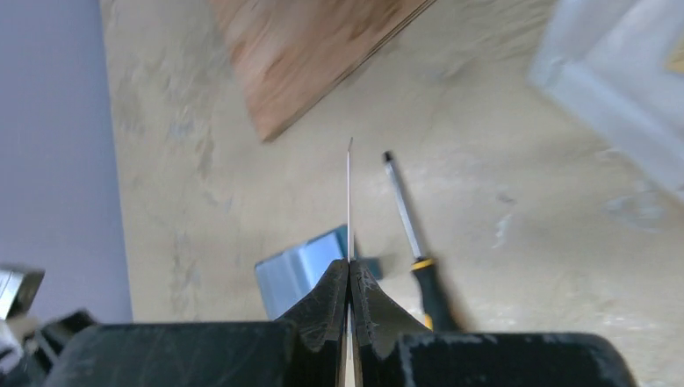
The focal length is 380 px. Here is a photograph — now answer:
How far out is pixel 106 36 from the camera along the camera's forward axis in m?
0.677

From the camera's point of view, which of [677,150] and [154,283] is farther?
[154,283]

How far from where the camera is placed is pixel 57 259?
65.3cm

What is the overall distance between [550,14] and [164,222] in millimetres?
568

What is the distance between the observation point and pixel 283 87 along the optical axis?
0.399 meters

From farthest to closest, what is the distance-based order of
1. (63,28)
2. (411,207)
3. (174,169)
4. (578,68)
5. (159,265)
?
(63,28)
(159,265)
(174,169)
(411,207)
(578,68)

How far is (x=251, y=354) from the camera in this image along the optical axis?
0.032m

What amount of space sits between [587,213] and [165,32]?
0.572 m

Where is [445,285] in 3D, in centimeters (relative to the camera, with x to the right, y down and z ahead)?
(8.7, 7.7, 31.3)

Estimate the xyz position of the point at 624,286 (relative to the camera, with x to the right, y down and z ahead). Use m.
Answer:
(0.182, 0.060, 0.235)

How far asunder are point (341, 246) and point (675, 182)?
256mm

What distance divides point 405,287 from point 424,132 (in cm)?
13.7

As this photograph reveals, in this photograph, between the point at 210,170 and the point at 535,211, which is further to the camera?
the point at 210,170

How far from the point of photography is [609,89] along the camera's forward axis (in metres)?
0.202

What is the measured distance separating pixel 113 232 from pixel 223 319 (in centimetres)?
34.7

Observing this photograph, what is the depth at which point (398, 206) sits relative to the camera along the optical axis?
0.337m

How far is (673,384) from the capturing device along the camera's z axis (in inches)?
8.75

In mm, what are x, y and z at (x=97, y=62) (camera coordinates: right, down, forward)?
(-446, -239, 713)

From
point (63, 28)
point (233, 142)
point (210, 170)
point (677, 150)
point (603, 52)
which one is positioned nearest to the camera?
point (677, 150)

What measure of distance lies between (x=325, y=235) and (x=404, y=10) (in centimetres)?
21.6

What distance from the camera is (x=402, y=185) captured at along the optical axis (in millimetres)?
333

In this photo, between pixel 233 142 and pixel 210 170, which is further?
pixel 210 170

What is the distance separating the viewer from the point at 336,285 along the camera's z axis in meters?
0.109
